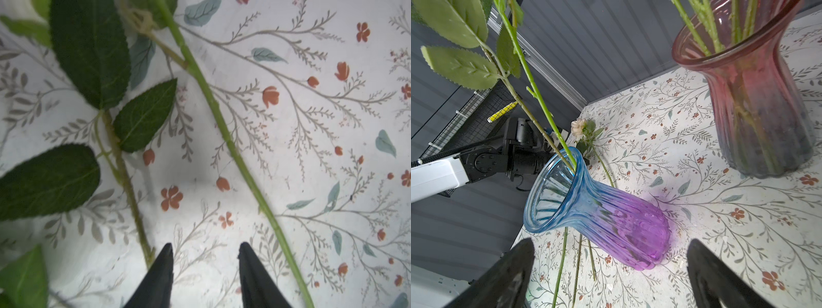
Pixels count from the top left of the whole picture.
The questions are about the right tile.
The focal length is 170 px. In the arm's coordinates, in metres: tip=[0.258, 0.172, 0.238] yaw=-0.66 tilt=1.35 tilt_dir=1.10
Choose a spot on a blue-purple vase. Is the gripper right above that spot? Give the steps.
Blue-purple vase: pixel (607, 213)
Going straight down, the gripper lands at: (724, 301)
Gap right in the picture ~ -0.067 m
Gap up in the picture ~ 0.075 m
Picture right, in the arm's axes = (cos(yaw), sin(yaw)) = (cos(-0.66), sin(-0.66)) = (0.790, -0.613)
Picture up, in the arm's axes = (-sin(yaw), cos(yaw)) = (0.613, 0.790)
Move = gap right * picture right + gap up * picture up = -0.067 * (0.790, -0.613) + 0.075 * (0.613, 0.790) = (-0.007, 0.100) m
Target = tip + move = (0.258, 0.172) + (-0.007, 0.100) = (0.251, 0.272) m
Length of the move = sqrt((-0.007)**2 + 0.100**2) = 0.100 m
Lined up (within 0.02 m)? 0.100 >= 0.02, so no
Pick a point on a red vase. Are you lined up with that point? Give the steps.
Red vase: pixel (757, 107)
Going straight down, the gripper lands at: (724, 301)
Gap right in the picture ~ 0.125 m
Gap up in the picture ~ 0.121 m
Picture right, in the arm's axes = (cos(yaw), sin(yaw)) = (cos(-0.66), sin(-0.66)) = (0.790, -0.613)
Picture up, in the arm's axes = (-sin(yaw), cos(yaw)) = (0.613, 0.790)
Move = gap right * picture right + gap up * picture up = 0.125 * (0.790, -0.613) + 0.121 * (0.613, 0.790) = (0.173, 0.019) m
Target = tip + move = (0.258, 0.172) + (0.173, 0.019) = (0.431, 0.191) m
Length of the move = sqrt(0.173**2 + 0.019**2) = 0.174 m
Lined up (within 0.02 m)? 0.174 >= 0.02, so no
